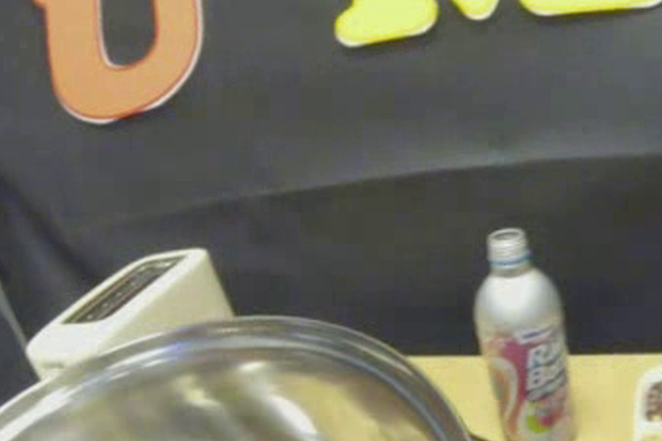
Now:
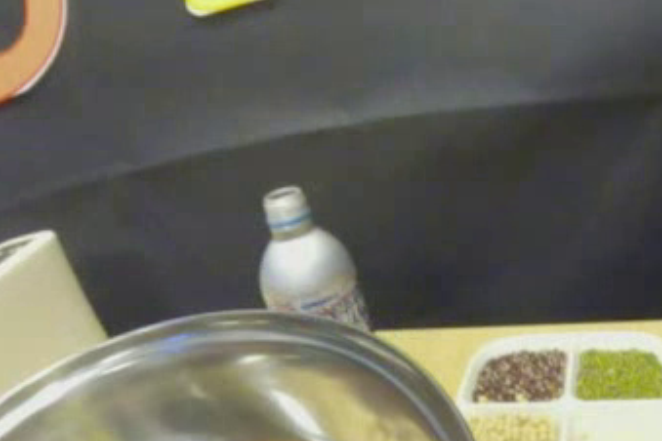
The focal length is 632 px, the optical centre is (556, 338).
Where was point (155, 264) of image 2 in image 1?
[299, 288]
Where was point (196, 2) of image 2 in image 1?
[347, 33]
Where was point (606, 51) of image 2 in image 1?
out of view
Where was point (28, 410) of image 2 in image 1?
moved
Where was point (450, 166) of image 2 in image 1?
[600, 206]
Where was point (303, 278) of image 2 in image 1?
[519, 312]
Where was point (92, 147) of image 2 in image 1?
[230, 167]
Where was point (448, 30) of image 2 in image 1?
[602, 79]
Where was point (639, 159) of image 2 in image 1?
out of view
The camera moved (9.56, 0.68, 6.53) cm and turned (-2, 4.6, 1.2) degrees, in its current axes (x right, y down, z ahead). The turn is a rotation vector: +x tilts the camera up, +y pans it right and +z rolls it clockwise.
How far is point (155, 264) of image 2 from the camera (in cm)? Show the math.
Match in image 1: (299, 288)
Lens distortion: too large to triangulate
Depth by eye ≈ 66.3 cm
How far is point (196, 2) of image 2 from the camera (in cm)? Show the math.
Match in image 1: (347, 33)
Lens distortion: too large to triangulate
Depth by eye ≈ 49.6 cm
